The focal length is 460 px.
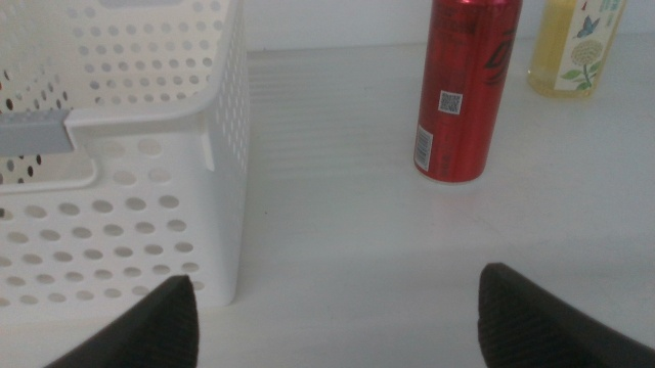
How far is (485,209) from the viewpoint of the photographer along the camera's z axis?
344 millimetres

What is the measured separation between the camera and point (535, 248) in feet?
1.006

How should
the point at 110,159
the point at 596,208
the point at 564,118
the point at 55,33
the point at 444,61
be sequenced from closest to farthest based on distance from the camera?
the point at 110,159
the point at 444,61
the point at 596,208
the point at 55,33
the point at 564,118

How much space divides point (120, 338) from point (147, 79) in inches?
15.19

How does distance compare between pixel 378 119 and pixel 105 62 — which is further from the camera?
pixel 378 119

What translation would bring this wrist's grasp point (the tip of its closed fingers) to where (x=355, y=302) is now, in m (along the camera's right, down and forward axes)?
(0.013, 0.040, 0.157)

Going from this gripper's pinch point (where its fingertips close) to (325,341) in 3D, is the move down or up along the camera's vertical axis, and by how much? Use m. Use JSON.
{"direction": "down", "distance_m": 0.056}

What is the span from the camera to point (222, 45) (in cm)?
24.2

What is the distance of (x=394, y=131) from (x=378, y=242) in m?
0.161

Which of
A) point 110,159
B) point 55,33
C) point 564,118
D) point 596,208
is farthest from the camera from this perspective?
point 564,118

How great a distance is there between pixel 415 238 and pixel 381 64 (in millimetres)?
316

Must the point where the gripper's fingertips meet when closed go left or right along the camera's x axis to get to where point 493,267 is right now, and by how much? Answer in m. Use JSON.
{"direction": "right", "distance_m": 0.036}

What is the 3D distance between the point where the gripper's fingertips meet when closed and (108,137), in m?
0.123

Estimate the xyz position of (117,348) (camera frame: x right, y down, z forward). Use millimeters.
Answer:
(-37, 29, 82)

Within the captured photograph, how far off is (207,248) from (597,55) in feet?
1.349

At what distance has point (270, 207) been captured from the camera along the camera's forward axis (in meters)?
0.355

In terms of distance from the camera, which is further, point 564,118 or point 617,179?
point 564,118

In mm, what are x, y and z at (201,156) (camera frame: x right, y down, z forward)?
(-55, -12, 203)

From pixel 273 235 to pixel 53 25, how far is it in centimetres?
27.1

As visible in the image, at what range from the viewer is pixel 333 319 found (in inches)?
10.49

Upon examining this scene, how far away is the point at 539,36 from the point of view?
0.468 m

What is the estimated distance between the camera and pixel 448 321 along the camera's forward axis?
0.862ft

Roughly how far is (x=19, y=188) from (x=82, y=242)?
39 millimetres

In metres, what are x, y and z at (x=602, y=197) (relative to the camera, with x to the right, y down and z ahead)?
(0.205, 0.010, 0.347)

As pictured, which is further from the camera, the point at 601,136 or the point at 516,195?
the point at 601,136

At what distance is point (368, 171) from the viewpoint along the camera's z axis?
391 mm

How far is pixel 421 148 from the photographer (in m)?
0.355
